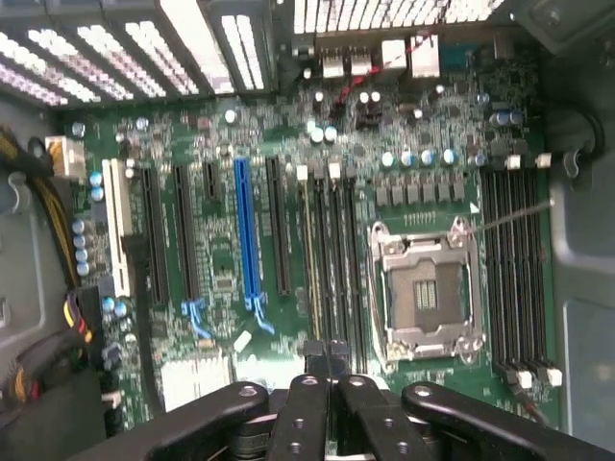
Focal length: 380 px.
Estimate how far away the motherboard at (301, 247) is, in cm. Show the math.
True span ≈ 31.8 cm
Endpoints: (78, 260), (549, 233)
Apparent span = √((549 − 78)² + (260 − 233)²) = 472 px
Distance = focal length × true span ÷ apparent span = 380 × 31.8 ÷ 472 = 25.6 cm
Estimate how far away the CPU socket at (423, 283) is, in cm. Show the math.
True span ≈ 8.3 cm
Endpoints: (420, 234), (429, 357)
Apparent span = √((429 − 420)² + (357 − 234)²) = 123 px
Distance = focal length × true span ÷ apparent span = 380 × 8.3 ÷ 123 = 25.6 cm
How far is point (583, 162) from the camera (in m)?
0.23
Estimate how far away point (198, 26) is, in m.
0.16
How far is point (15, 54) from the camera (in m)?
0.17
